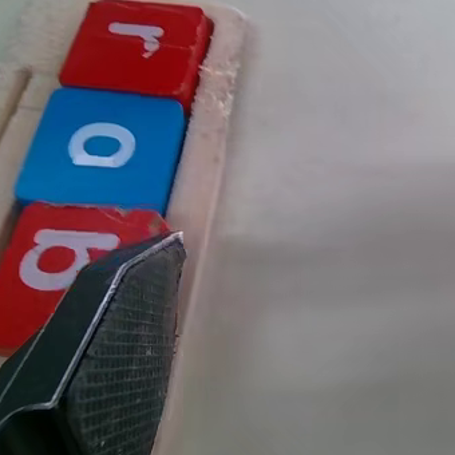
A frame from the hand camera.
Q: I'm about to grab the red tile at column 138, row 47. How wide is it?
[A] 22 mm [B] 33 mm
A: [B]
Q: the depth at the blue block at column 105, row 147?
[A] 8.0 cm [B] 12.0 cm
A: [B]
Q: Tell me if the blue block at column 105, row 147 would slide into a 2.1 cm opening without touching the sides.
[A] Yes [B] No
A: [B]
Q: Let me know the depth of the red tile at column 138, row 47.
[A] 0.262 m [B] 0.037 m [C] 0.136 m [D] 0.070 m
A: [C]
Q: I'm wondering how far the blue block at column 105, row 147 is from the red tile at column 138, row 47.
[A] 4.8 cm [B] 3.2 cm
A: [B]
